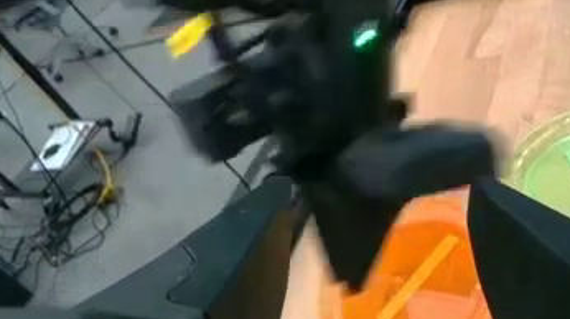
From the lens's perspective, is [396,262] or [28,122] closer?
[396,262]

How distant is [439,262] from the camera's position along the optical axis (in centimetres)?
44.3

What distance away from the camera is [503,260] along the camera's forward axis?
0.292 ft

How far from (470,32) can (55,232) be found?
2535 mm

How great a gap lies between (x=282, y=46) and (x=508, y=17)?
0.54m

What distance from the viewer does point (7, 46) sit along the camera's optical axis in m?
3.14

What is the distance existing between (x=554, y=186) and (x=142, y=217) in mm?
2296

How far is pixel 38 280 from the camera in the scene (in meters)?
2.59

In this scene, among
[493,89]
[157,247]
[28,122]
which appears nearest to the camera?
[493,89]

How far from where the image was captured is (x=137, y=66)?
393.7 cm

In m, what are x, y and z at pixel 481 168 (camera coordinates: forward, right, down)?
(0.203, 0.077, 0.004)

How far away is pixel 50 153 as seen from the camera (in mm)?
3167

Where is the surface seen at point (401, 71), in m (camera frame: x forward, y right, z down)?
(0.690, 0.154, -0.117)

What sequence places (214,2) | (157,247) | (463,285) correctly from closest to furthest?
(214,2) → (463,285) → (157,247)

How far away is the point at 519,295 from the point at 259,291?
0.135 ft

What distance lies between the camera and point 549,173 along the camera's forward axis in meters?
0.45

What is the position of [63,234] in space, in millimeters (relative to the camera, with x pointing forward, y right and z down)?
(2723, -1066, 357)

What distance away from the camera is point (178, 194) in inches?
99.64

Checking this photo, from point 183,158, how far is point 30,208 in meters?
0.96

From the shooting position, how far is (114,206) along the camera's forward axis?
9.018 ft

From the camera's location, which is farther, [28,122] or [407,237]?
[28,122]

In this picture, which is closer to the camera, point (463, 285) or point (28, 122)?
point (463, 285)
